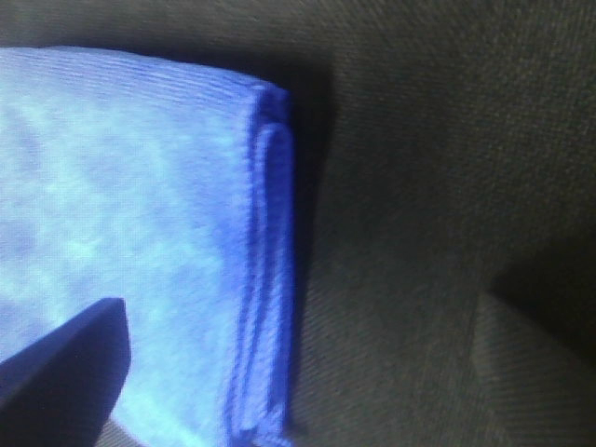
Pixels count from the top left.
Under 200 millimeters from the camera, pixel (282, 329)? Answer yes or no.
yes

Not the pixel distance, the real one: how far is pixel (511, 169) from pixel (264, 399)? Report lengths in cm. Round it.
10 centimeters

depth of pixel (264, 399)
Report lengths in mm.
150 millimeters

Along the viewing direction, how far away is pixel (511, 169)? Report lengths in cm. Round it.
11 centimeters

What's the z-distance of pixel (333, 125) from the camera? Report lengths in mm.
129 millimeters

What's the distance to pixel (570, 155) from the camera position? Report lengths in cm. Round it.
10 centimeters

